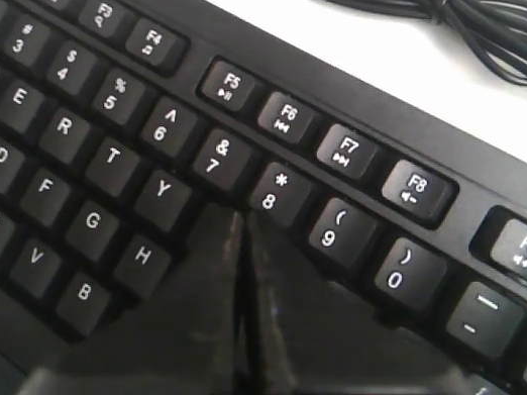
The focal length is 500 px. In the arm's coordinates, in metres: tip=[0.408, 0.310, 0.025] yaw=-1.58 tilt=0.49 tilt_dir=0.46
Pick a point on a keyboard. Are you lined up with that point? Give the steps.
Keyboard: at (95, 104)
Going straight down, the gripper lands at: (256, 260)
Gap right in the picture ~ -0.051 m
Gap up in the picture ~ 0.044 m
Picture right, in the arm's axes = (cos(yaw), sin(yaw)) = (cos(-1.58), sin(-1.58)) = (-0.009, -1.000)
Picture up, in the arm's axes = (-sin(yaw), cos(yaw)) = (1.000, -0.009)
Move = gap right * picture right + gap up * picture up = -0.051 * (-0.009, -1.000) + 0.044 * (1.000, -0.009) = (0.044, 0.051) m
Goal = tip + move = (0.408, 0.310) + (0.044, 0.051) = (0.452, 0.361) m
Length of the move = sqrt(0.044**2 + 0.051**2) = 0.067 m
Lined up (within 0.02 m)? 0.067 >= 0.02, so no
